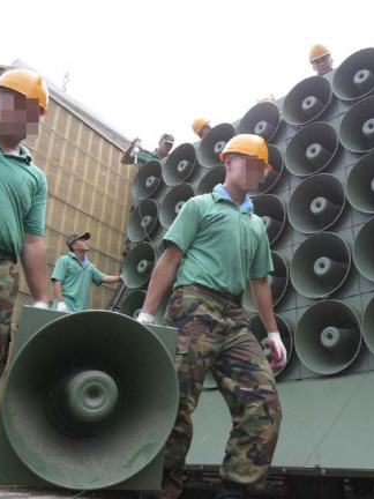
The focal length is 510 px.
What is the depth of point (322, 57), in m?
6.039
